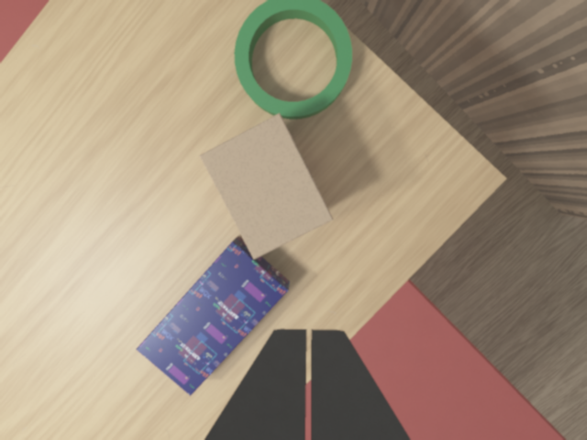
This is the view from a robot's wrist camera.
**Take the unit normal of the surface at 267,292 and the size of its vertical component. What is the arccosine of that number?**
roughly 0°

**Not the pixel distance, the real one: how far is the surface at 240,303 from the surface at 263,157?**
roughly 14 cm

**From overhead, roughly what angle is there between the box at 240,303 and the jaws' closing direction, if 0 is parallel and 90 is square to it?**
roughly 48°

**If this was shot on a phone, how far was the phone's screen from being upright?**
roughly 83°

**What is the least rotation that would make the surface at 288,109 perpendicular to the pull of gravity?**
roughly 0°

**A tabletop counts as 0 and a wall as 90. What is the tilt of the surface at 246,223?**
roughly 0°

